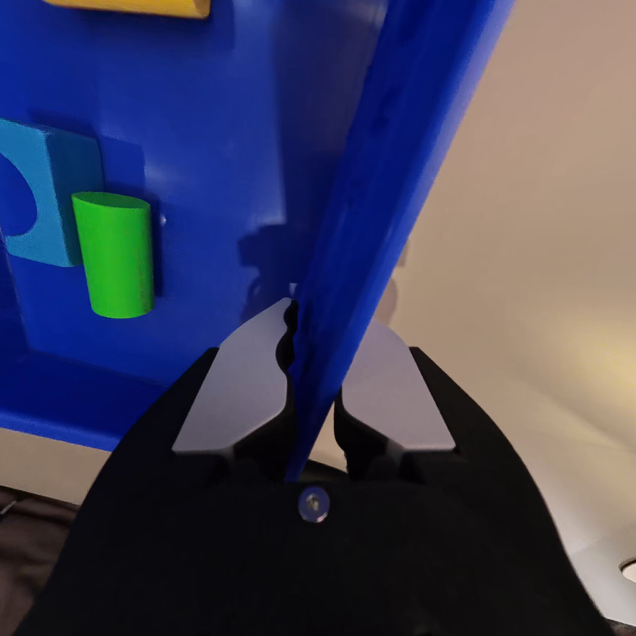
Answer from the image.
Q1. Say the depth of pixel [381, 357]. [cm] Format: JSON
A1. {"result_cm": 9.1}

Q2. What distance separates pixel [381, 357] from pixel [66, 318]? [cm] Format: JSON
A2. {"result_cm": 21.7}

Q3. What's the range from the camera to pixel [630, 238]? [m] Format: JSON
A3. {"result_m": 0.149}

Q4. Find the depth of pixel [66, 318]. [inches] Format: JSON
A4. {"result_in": 7.3}

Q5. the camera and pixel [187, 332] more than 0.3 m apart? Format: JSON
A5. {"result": false}

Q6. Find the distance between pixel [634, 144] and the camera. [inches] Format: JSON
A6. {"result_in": 5.1}

